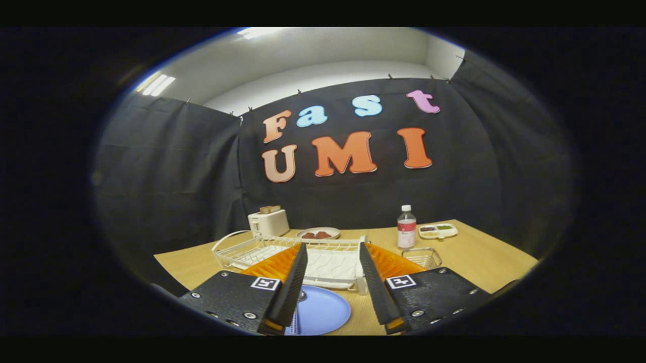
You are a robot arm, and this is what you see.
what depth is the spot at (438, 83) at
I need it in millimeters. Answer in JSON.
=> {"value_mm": 634}
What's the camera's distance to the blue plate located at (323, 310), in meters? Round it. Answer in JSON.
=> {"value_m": 0.22}
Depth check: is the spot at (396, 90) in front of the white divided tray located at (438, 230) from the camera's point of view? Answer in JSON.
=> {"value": false}
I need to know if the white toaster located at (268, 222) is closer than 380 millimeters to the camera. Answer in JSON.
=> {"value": false}
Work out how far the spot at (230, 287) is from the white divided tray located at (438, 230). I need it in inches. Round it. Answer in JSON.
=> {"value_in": 27}
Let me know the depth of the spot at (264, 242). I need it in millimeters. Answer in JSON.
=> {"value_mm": 580}
